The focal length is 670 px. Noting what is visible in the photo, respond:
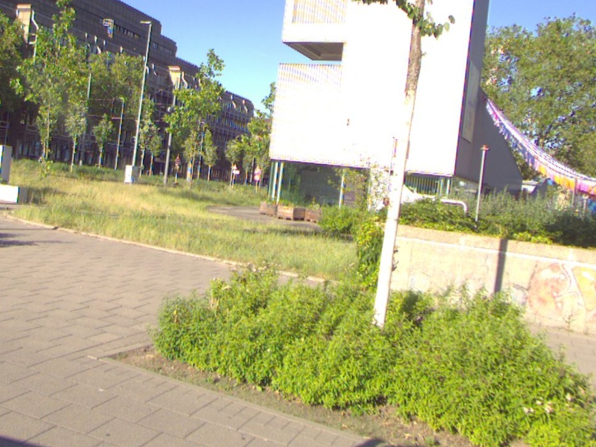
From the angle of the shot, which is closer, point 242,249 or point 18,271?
point 18,271

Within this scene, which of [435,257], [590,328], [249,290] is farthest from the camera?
[435,257]

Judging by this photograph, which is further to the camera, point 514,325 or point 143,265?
point 143,265

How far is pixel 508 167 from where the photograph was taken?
5215cm

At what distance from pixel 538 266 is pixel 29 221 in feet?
28.0

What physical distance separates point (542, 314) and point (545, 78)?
6408cm

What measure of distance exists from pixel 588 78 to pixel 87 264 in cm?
6701

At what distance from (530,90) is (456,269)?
221ft

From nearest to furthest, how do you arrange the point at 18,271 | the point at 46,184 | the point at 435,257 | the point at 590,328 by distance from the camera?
1. the point at 18,271
2. the point at 590,328
3. the point at 435,257
4. the point at 46,184

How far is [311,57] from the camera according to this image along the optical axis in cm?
3884

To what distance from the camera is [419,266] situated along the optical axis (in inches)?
360

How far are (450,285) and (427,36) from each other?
4401 millimetres

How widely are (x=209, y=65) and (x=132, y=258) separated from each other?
29.5 m

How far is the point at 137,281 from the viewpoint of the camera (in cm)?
774

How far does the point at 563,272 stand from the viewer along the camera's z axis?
8520 mm

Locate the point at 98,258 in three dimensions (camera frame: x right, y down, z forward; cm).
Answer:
(-270, 45, 886)

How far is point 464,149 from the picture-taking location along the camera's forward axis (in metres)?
34.2

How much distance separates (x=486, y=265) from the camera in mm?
8830

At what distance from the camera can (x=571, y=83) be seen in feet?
228

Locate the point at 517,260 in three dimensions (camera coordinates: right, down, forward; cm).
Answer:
(263, 42, 871)

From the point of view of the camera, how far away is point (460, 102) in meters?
32.2

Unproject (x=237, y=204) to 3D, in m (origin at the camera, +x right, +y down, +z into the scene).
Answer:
(-3.31, -0.96, 36.07)

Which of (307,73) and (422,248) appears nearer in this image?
(422,248)
